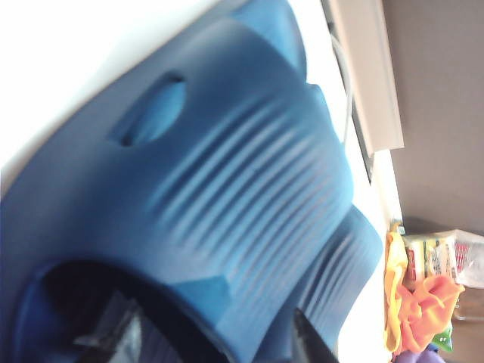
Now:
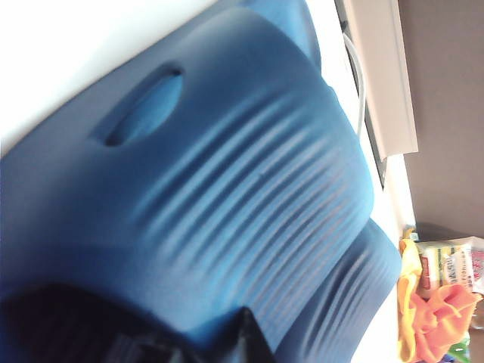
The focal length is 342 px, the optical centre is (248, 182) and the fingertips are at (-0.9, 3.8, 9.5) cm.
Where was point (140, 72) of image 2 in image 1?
[146, 79]
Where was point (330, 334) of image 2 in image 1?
[317, 310]
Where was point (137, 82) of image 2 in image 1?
[145, 88]
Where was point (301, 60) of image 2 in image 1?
[287, 70]
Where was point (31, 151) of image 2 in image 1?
[57, 151]
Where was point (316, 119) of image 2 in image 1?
[302, 121]
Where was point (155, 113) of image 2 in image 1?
[163, 117]
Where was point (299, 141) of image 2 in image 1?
[287, 140]
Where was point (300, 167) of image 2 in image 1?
[289, 162]
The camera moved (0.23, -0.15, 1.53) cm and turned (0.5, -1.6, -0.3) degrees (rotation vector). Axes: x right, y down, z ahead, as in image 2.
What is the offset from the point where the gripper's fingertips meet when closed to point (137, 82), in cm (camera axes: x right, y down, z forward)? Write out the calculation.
In image 1: (145, 88)
Lens distortion: small
Without the rotation = (145, 88) rotated by (-0.5, 1.6, 0.3) degrees = (156, 91)
Parallax in x = 156 - 137 = 19 px
Pixels from centre = 156 - 248 = -92 px
Depth = (focal length * move right - pixels from centre * move ahead) / parallax = (342 * 0.23 - (-92) * 1.53) / 19 = (78.66 - (-140.76)) / 19 = 219.42 / 19 = 11.5 cm
Right of the camera = (x - centre x) * depth / focal length = (137 - 248) * 11.5 / 342 = -3.7 cm
Down from the camera = (y - centre y) * depth / focal length = (82 - 182) * 11.5 / 342 = -3.4 cm
From the fingertips = (right, down, depth) - fingertips = (-3.7, -3.4, 11.5) - (-0.9, 3.8, 9.5) = (-2.8, -7.2, 2.0) cm
Between the fingers? no
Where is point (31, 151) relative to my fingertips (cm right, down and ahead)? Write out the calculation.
In image 1: (57, 151)
Lens distortion: small
Without the rotation = (57, 151) rotated by (-0.5, 1.6, 0.3) degrees = (70, 153)
Parallax in x = 70 - 31 = 39 px
Pixels from centre = 70 - 248 = -178 px
Depth = (focal length * move right - pixels from centre * move ahead) / parallax = (342 * 0.23 - (-178) * 1.53) / 39 = (78.66 - (-272.34)) / 39 = 351 / 39 = 9.0 cm
Right of the camera = (x - centre x) * depth / focal length = (31 - 248) * 9.0 / 342 = -5.7 cm
Down from the camera = (y - centre y) * depth / focal length = (151 - 182) * 9.0 / 342 = -0.8 cm
From the fingertips = (right, down, depth) - fingertips = (-5.7, -0.8, 9.0) - (-0.9, 3.8, 9.5) = (-4.8, -4.6, -0.5) cm
Between the fingers? no
